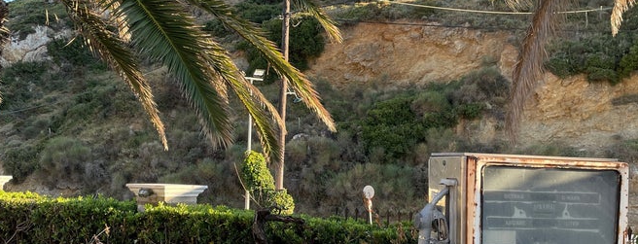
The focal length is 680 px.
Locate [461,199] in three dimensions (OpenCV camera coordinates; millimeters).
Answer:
(688, 376, 3303)

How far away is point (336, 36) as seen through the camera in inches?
318

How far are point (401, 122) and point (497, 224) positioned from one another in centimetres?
2155

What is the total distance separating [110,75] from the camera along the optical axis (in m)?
34.2

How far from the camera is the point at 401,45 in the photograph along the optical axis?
27677mm

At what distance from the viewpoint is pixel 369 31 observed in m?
28.5

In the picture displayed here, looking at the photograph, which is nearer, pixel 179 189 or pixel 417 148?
pixel 179 189

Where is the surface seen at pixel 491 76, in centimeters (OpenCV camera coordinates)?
(624, -165, 2472)

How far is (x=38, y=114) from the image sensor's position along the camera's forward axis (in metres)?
31.1

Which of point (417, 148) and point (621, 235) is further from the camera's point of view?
point (417, 148)

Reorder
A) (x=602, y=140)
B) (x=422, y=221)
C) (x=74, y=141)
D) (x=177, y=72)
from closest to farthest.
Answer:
(x=422, y=221) → (x=177, y=72) → (x=602, y=140) → (x=74, y=141)

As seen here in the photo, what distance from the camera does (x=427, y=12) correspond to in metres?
27.9

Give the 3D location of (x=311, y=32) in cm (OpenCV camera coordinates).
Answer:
(-31, -385, 2937)

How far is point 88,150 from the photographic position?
1014 inches

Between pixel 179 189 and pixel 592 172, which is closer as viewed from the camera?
pixel 592 172

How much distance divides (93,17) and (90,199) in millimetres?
2261

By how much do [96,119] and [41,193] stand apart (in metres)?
4.83

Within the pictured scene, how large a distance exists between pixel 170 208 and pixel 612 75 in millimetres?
19603

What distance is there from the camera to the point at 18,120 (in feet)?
101

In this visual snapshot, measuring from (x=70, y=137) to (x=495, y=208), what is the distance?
2646cm

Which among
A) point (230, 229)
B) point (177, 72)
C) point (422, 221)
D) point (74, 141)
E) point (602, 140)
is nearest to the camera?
point (422, 221)

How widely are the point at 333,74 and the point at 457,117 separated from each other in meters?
6.64

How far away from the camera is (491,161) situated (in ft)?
10.8
